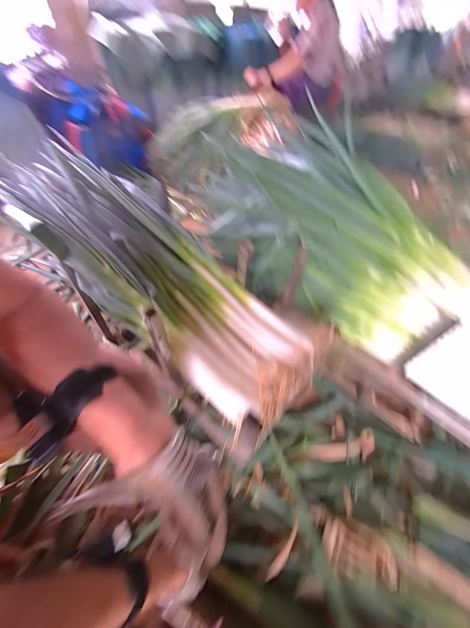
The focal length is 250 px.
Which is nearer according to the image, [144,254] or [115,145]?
[144,254]

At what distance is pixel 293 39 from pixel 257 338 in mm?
1935

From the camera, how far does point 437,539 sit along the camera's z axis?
535mm

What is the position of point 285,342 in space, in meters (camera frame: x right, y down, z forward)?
(0.113, 0.065, 0.576)

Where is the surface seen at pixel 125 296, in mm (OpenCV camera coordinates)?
(-235, -37, 522)

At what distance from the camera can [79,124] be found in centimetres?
122.6

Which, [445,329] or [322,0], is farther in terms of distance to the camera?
[322,0]

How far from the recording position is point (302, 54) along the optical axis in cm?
150.2

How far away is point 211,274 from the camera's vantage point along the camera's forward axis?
641 mm

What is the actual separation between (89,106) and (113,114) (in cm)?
13.3

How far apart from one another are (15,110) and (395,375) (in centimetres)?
177.8

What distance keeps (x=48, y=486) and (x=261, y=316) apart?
557 mm

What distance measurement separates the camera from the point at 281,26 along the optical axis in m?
1.51

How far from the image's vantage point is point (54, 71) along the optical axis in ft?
3.92

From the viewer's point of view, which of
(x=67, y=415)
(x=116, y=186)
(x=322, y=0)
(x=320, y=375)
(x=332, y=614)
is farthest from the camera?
(x=322, y=0)

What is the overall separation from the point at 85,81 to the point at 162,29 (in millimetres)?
634

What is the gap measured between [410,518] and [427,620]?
5.77 inches

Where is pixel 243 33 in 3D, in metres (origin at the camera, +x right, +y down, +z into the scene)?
(0.059, -2.053, 1.834)

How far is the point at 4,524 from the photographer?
0.42m

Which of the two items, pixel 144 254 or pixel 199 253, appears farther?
pixel 199 253

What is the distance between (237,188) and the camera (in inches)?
28.99

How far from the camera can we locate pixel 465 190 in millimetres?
1459

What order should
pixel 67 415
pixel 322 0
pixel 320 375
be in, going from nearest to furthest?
pixel 67 415 < pixel 320 375 < pixel 322 0
